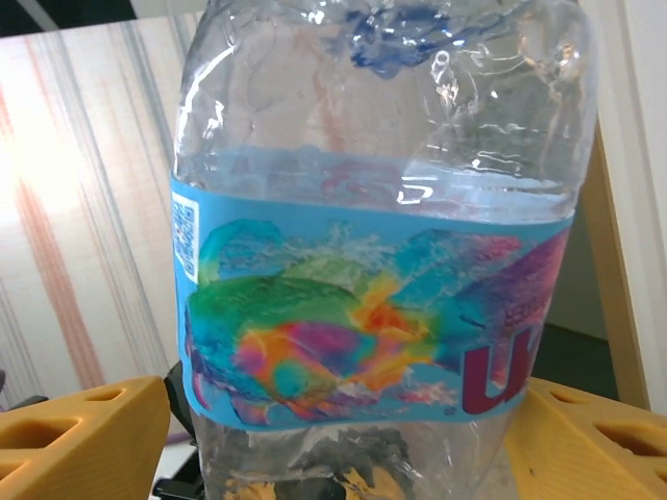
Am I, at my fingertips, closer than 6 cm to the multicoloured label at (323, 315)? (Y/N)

Y

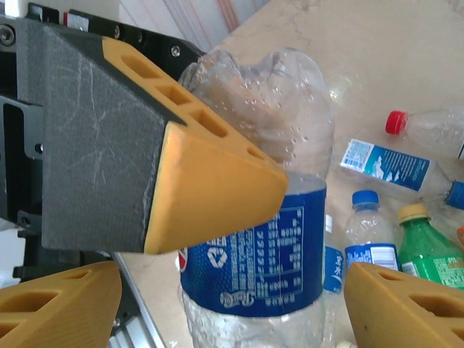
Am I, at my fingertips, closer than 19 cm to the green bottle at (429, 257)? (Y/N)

N

